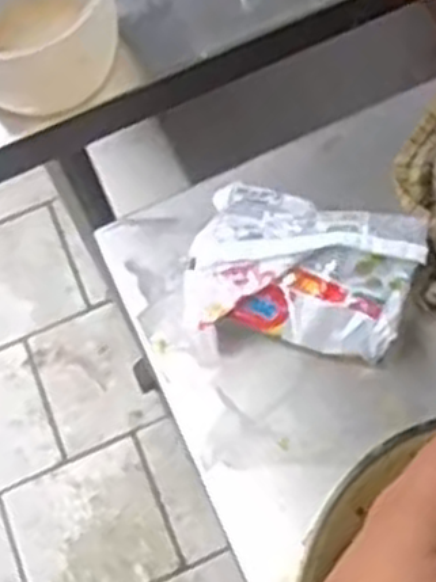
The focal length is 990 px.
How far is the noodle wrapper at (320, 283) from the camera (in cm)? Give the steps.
Endpoints: (188, 251), (408, 294)
Physical size ≈ 13.2 cm
Size in pixels = sqrt((408 - 188)^2 + (294 - 251)^2) = 224 px
Distance from the camera = focal length * physical size / size in pixels = 990 * 13.2 / 224 = 58.3 cm
